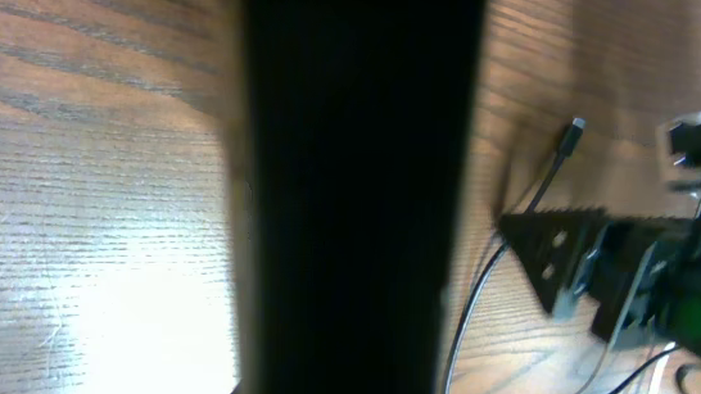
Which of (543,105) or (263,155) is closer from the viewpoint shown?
(263,155)

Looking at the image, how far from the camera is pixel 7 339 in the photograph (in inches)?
7.07

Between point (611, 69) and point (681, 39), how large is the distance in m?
0.09

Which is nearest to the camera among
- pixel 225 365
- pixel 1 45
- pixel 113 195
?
pixel 1 45

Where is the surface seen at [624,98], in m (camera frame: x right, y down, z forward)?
(0.219, -0.079, 0.340)

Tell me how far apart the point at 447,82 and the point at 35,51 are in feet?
0.68

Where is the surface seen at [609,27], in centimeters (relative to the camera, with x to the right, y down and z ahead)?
(18.8, -12.3, 30.7)

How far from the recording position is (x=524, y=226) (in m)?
0.27

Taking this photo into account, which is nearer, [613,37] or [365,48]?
[365,48]

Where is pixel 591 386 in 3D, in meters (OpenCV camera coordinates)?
(0.257, 0.203, 0.462)

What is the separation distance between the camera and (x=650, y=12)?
0.32 metres

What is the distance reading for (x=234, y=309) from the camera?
0.23 meters

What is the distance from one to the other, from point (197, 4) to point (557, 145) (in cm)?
26.8

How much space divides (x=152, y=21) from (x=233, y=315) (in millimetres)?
154

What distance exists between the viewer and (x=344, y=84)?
0.22 meters

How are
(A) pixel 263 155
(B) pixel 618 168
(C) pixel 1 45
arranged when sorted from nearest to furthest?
(C) pixel 1 45 < (A) pixel 263 155 < (B) pixel 618 168

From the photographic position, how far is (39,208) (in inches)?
6.72

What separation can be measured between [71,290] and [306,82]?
0.15m

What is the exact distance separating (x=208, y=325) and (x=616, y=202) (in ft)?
1.16

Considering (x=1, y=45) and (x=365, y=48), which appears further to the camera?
(x=365, y=48)

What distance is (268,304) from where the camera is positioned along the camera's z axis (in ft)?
0.78

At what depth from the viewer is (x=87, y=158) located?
0.571 ft

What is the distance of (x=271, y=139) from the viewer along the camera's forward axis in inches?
8.25
